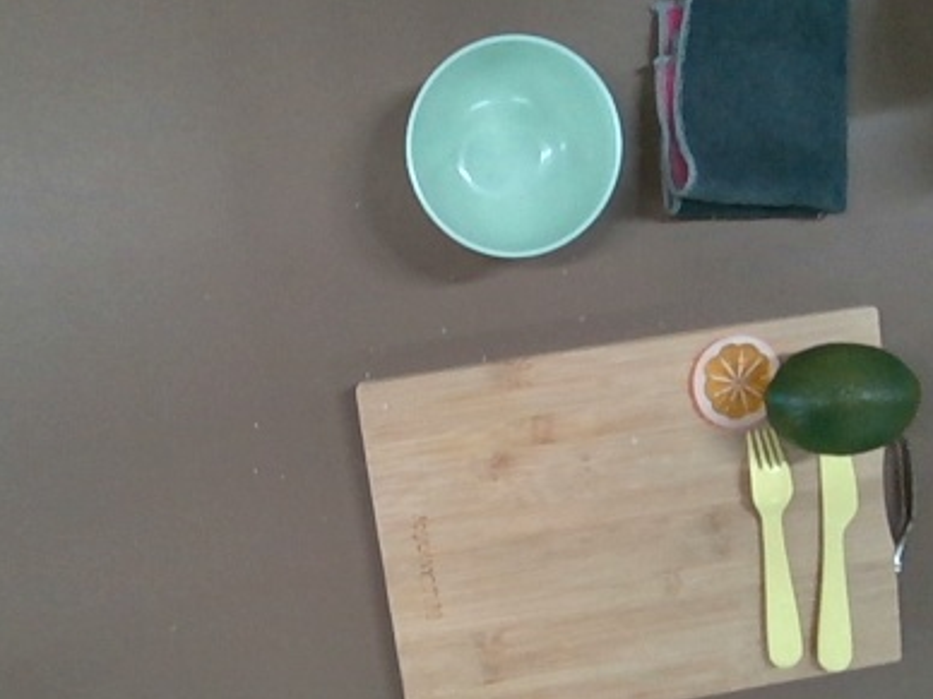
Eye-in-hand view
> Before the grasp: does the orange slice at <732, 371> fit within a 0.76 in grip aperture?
No.
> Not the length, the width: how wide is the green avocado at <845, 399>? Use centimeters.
About 8.3 cm.
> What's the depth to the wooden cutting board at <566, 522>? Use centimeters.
About 58.3 cm.
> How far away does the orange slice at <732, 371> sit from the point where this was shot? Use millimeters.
About 570 mm.
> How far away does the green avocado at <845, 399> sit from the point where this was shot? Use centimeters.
About 52.3 cm.
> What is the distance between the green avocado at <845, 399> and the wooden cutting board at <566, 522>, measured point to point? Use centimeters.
About 17.7 cm.
